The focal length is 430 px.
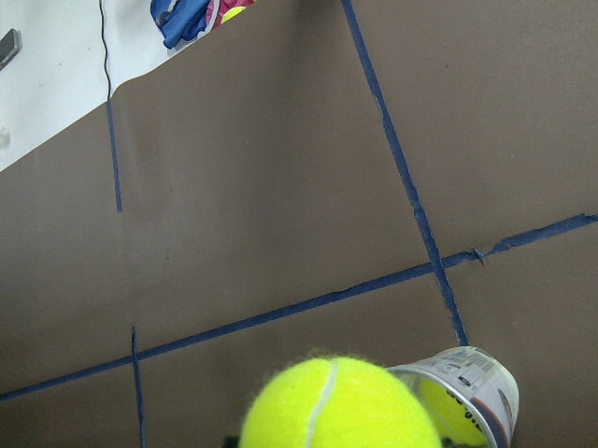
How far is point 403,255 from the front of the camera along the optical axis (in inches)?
16.54

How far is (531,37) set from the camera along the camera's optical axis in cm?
39.9

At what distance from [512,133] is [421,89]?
100 mm

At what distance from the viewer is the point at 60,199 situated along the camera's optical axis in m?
0.698

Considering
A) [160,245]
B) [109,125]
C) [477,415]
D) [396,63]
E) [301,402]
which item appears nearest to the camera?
[301,402]

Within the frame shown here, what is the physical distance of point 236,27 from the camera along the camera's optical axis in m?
0.578

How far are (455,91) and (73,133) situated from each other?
60.2 cm

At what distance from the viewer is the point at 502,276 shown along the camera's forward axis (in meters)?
0.376

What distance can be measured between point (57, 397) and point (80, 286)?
0.525ft

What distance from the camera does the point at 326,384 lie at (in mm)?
127

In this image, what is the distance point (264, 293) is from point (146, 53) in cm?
58.3

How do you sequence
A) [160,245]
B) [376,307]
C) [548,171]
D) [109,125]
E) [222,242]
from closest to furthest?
[548,171] → [376,307] → [222,242] → [160,245] → [109,125]

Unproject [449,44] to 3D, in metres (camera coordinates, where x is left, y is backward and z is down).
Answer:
(-0.151, -0.435, -0.180)

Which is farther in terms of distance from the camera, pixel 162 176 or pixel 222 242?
pixel 162 176

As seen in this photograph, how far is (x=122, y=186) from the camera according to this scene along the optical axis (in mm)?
632

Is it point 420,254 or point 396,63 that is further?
point 396,63

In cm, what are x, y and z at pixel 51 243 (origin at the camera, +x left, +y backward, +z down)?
(39.6, -68.8, 3.3)

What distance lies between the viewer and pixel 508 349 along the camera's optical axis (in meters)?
0.363

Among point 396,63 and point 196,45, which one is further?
point 196,45

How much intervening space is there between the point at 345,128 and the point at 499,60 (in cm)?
16.2

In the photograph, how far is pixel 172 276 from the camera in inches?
21.86

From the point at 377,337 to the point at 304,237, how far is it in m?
0.131

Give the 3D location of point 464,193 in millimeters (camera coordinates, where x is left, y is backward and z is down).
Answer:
(-153, -403, -27)
